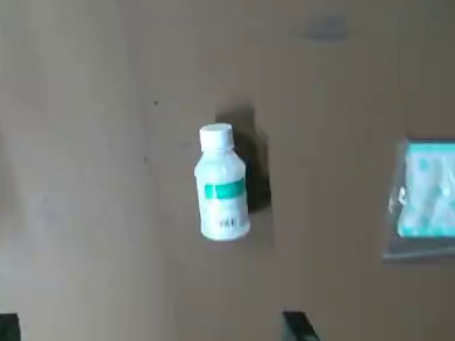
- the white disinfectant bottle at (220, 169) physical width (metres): 0.043
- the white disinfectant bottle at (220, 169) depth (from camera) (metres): 0.389
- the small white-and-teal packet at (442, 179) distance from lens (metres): 0.407
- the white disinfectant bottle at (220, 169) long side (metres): 0.103
